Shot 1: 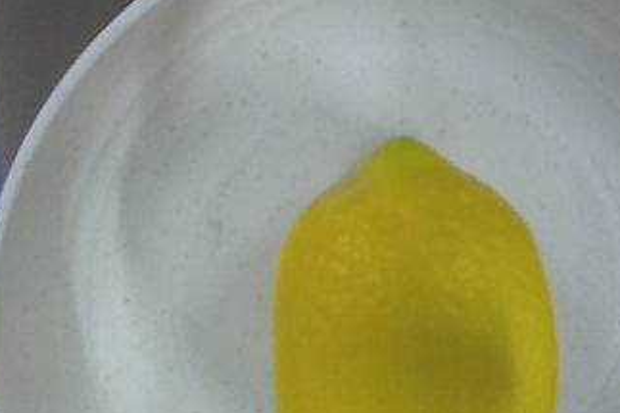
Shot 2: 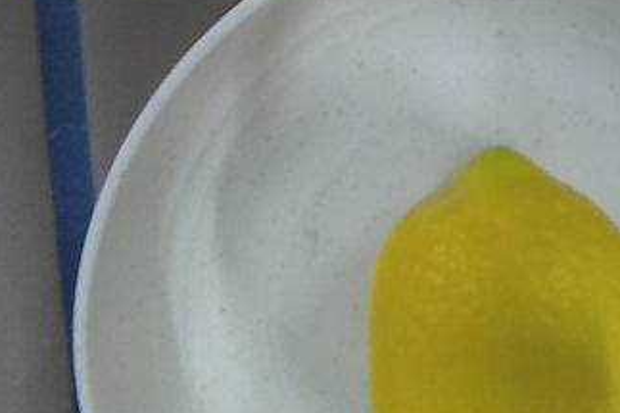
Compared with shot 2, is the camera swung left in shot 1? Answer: No.
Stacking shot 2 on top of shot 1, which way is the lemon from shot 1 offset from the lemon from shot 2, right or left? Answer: Left.
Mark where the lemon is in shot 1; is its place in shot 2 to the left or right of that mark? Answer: Right.
